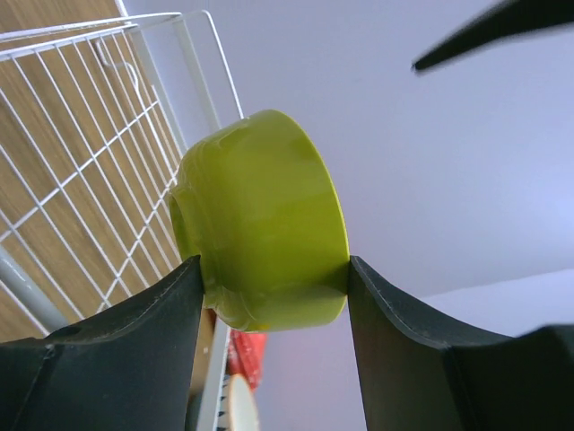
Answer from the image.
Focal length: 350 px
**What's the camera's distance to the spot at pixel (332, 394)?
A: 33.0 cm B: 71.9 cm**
B

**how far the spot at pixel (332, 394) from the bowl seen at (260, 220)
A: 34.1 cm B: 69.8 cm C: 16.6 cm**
B

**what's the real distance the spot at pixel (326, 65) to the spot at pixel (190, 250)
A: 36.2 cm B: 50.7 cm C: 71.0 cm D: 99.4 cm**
B

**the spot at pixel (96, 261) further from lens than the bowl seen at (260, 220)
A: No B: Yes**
B

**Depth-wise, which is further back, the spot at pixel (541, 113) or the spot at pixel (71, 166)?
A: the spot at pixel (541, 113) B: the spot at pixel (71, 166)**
A

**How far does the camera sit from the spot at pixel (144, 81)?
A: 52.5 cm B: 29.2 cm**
A

